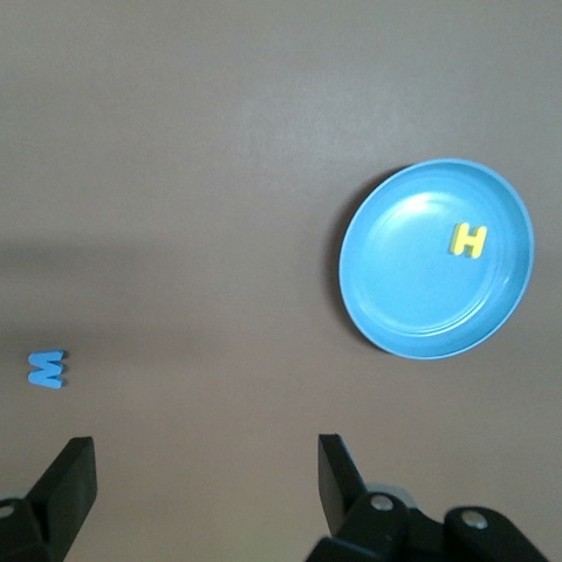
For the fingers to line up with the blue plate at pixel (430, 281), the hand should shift 211 mm right.
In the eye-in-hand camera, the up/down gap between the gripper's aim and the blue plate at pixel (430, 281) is 26 mm up.
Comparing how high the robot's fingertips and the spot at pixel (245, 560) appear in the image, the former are higher.
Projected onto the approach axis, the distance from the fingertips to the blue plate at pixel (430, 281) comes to 300 mm.
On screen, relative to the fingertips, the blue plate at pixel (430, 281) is higher.
